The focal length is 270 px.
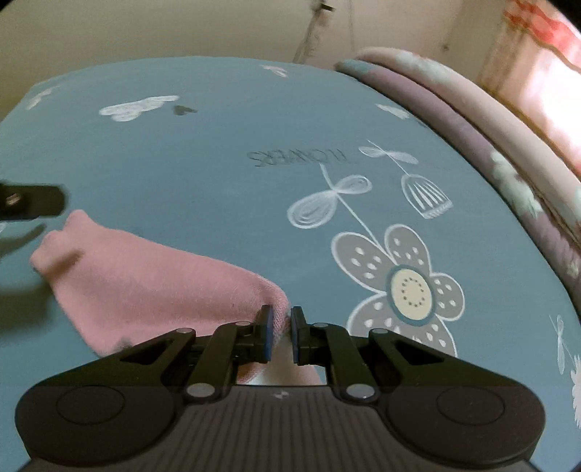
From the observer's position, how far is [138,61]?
0.501m

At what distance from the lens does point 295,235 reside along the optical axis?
25.0cm

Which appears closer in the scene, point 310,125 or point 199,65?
point 310,125

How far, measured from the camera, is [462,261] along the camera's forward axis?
29.1 cm

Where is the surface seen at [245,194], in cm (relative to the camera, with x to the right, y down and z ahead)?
(-3.7, -5.5, 26.9)

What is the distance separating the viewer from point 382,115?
53.9cm

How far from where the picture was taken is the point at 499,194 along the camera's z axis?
19.10 inches

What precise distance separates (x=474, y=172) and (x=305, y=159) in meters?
0.476

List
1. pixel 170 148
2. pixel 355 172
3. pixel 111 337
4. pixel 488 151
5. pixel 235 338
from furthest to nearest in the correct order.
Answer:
pixel 488 151 → pixel 355 172 → pixel 170 148 → pixel 111 337 → pixel 235 338

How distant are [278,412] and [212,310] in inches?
4.25

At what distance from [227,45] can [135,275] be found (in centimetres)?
125.0

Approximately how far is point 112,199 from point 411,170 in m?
0.422

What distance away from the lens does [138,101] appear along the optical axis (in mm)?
359

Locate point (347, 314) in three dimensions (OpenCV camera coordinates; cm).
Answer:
(5.4, 5.4, 21.3)

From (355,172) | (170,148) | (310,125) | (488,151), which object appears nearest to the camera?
(170,148)

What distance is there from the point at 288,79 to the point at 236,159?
1.282ft

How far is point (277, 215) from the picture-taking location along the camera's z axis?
261 mm

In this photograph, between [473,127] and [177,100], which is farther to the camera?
[473,127]

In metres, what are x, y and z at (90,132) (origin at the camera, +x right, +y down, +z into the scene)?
(-0.272, -0.166, 0.287)

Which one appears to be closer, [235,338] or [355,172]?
[235,338]

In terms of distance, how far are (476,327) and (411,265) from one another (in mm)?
109

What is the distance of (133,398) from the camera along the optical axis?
0.160 feet

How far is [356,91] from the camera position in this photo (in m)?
0.620
